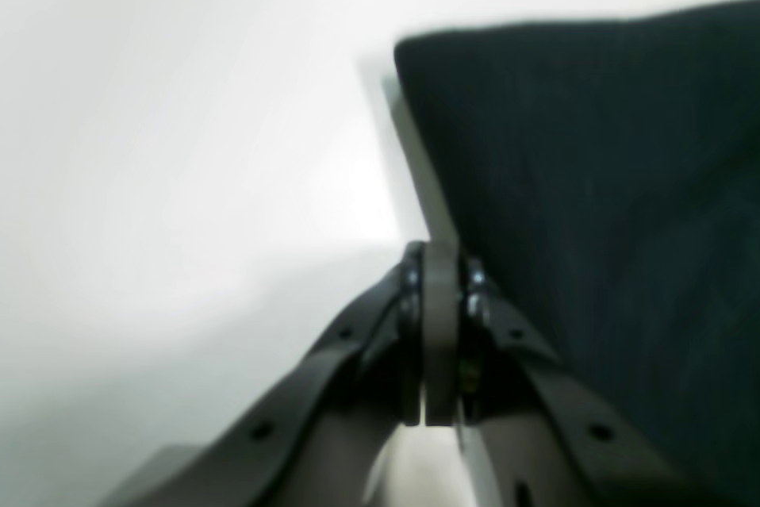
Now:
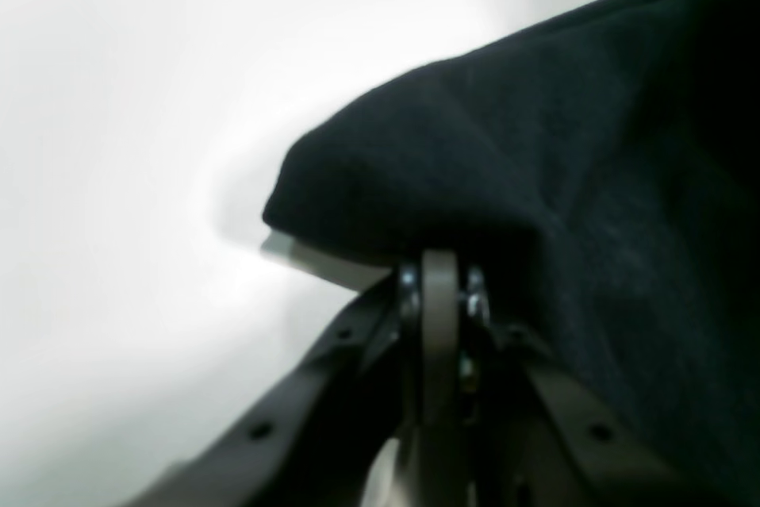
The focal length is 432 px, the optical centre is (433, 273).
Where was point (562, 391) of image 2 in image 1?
on the gripper
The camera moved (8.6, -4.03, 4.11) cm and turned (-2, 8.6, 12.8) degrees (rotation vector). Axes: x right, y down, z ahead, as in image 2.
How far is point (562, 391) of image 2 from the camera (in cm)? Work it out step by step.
Match in image 1: it moves with the camera, so can't triangulate
Depth by eye ≈ 7.1 cm
